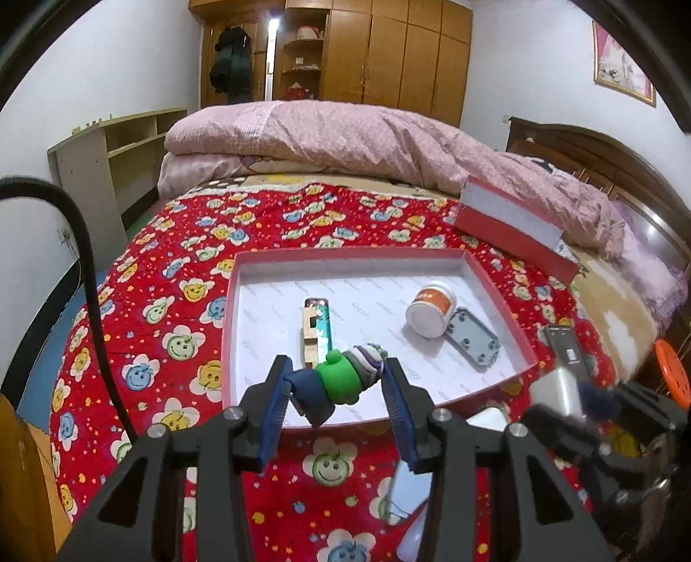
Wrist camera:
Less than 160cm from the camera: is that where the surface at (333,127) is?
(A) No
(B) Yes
(B)
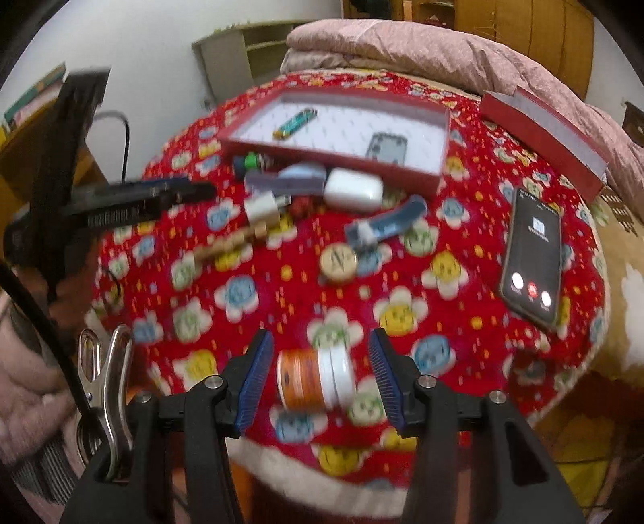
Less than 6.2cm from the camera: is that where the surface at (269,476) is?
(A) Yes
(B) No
(B)
